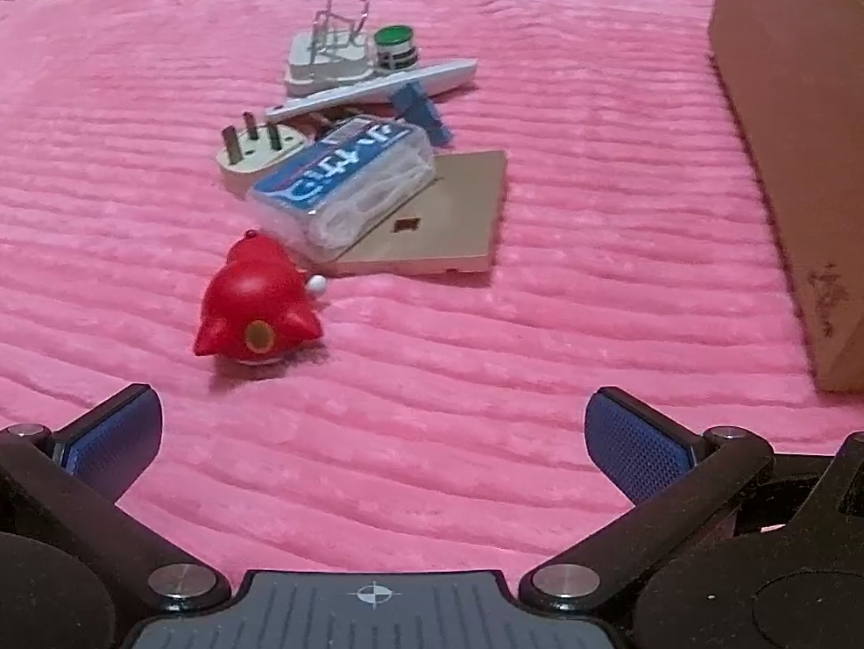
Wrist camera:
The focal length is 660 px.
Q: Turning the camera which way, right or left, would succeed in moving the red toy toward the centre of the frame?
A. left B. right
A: A. left
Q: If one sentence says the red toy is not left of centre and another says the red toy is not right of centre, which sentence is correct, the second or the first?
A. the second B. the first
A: A. the second
